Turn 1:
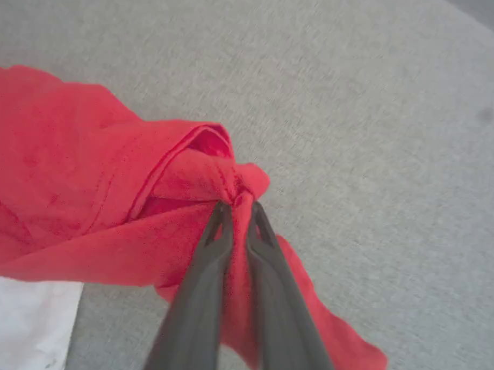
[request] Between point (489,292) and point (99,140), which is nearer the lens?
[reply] point (99,140)
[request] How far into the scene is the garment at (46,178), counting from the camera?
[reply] 4.8 in
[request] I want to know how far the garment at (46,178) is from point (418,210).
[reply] 8.6 in
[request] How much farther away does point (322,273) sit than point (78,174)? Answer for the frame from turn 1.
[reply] 1.7 in
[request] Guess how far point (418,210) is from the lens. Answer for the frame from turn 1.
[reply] 7.1 in
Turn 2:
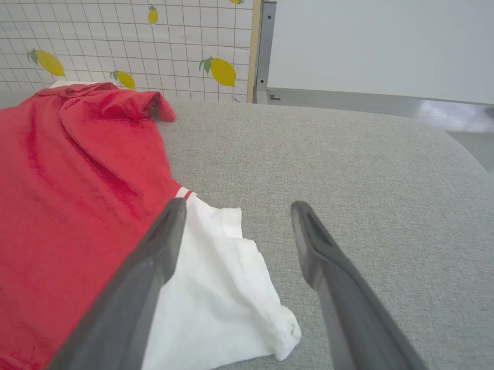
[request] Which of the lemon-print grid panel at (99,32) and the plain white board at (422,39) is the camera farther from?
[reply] the plain white board
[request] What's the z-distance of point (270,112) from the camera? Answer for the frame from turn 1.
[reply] 6.9 in
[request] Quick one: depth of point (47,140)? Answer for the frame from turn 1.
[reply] 4.8 in
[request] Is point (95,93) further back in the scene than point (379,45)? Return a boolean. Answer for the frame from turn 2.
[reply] false
